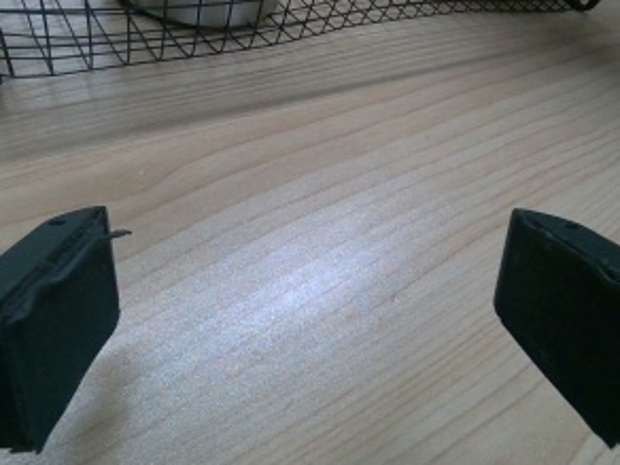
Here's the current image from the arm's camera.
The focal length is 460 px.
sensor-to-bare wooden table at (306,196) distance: 0.16 metres.
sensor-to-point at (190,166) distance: 0.16 metres.
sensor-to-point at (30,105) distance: 0.15 metres.
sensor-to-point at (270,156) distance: 0.17 metres.
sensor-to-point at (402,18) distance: 0.26 metres.
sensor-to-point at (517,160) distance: 0.21 metres.
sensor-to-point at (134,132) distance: 0.16 metres.
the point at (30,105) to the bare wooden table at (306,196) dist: 0.10 metres.
